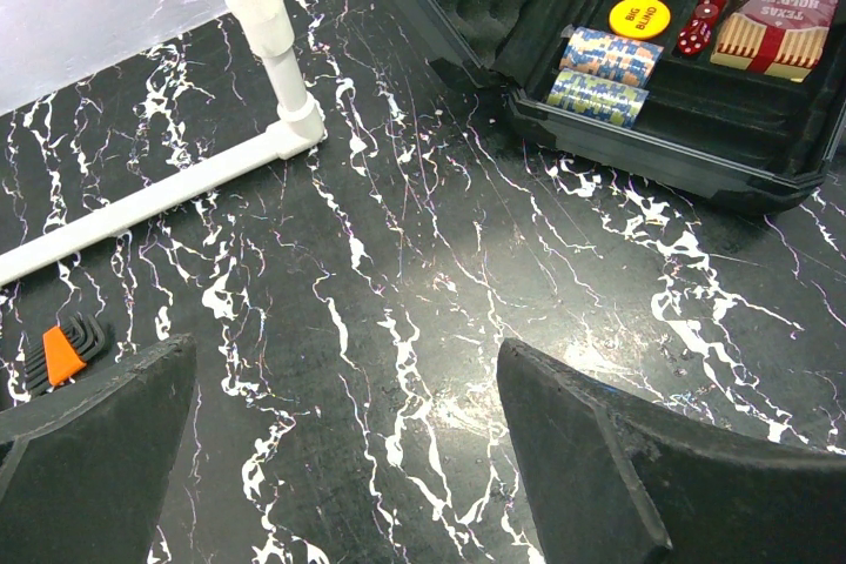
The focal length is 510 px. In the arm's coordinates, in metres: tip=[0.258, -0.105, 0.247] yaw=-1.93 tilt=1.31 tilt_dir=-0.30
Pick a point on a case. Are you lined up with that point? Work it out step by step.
Case: at (730, 140)
Spot straight below the gripper: (412, 446)
Offset right in the image ~ 0.252 m
Offset up in the image ~ 0.213 m
Image right, in the arm's axes = (cos(yaw), sin(yaw)) = (cos(-1.93), sin(-1.93)) = (-0.352, -0.936)
Image up, in the arm's axes = (-sin(yaw), cos(yaw)) = (0.936, -0.352)
Move = offset right * image right + offset up * image up = 0.252 * (-0.352, -0.936) + 0.213 * (0.936, -0.352) = (0.111, -0.311) m
New position = tip + move = (0.258, -0.105) + (0.111, -0.311) = (0.369, -0.416) m
Distance to move = sqrt(0.111**2 + (-0.311)**2) = 0.330 m
Lined up (within 0.02 m)? 0.330 >= 0.02, so no
